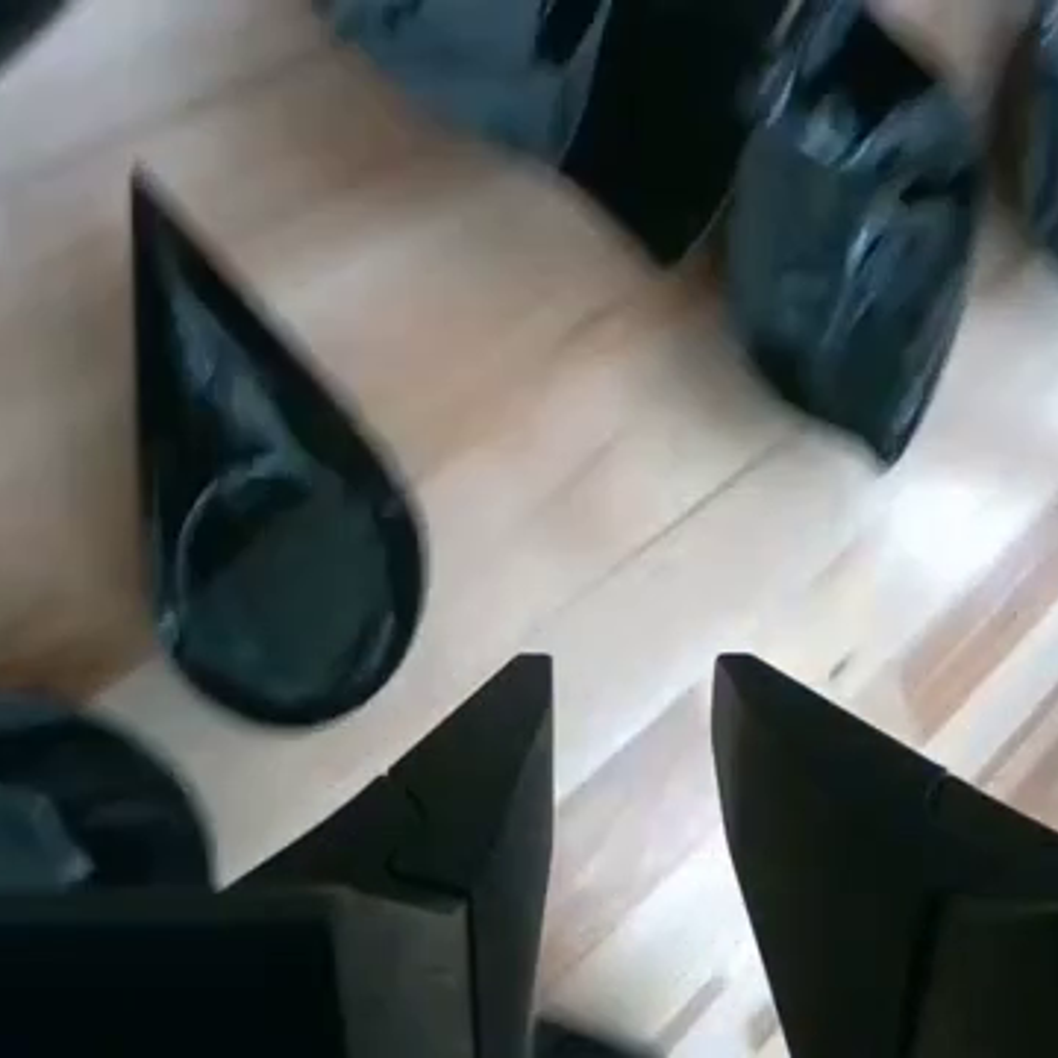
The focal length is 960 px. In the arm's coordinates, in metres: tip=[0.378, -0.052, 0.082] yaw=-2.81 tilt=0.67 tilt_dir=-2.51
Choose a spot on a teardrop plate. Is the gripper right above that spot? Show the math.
Teardrop plate: at (268, 468)
Going straight down, the gripper lands at: (346, 591)
Error right in the picture ≈ -0.014 m
Error up in the picture ≈ 0.023 m
Picture right, in the arm's axes = (cos(yaw), sin(yaw)) = (cos(-2.81), sin(-2.81)) = (-0.946, -0.326)
Picture up, in the arm's axes = (-sin(yaw), cos(yaw)) = (0.326, -0.946)
Move = error right × picture right + error up × picture up = -0.014 × (-0.946, -0.326) + 0.023 × (0.326, -0.946) = (0.021, -0.017) m
Target = tip + move = (0.378, -0.052) + (0.021, -0.017) = (0.399, -0.069) m
Distance to move = √(0.021² + (-0.017)²) = 0.027 m
Lined up (within 0.02 m)? 0.027 ≥ 0.02, so no
